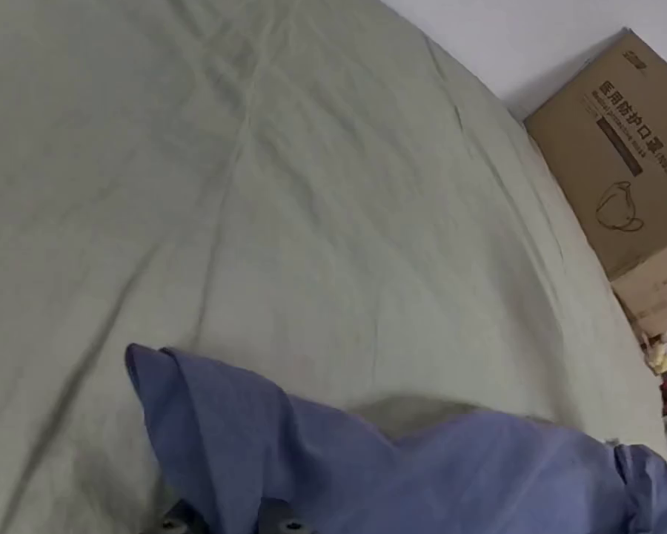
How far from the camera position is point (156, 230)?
0.157m

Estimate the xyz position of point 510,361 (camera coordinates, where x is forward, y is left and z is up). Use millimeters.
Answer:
(302, -137, -67)

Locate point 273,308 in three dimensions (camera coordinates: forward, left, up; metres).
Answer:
(0.176, 0.025, -0.018)

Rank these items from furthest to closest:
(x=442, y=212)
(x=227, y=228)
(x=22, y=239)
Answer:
(x=442, y=212) → (x=227, y=228) → (x=22, y=239)

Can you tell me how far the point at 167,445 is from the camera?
0.111 m

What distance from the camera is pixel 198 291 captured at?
156 millimetres

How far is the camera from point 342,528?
13.4 centimetres

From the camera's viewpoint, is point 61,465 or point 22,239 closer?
point 61,465

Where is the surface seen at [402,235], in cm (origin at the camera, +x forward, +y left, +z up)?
(28.0, -4.6, 2.1)

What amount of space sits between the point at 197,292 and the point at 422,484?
0.416 feet

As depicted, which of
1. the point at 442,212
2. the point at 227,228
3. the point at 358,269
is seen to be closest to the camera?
the point at 227,228

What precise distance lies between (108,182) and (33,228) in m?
0.040

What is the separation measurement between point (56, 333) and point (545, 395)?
353mm

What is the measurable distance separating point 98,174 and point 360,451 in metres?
0.153

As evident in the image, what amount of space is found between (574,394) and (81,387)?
42.5cm

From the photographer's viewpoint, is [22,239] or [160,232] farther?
[160,232]

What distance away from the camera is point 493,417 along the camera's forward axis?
0.225 metres

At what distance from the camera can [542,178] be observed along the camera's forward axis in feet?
2.789

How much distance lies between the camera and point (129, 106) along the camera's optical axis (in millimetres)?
185

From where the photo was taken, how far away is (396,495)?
155 millimetres

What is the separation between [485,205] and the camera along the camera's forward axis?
1.429 ft

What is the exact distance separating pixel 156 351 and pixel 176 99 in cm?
14.9
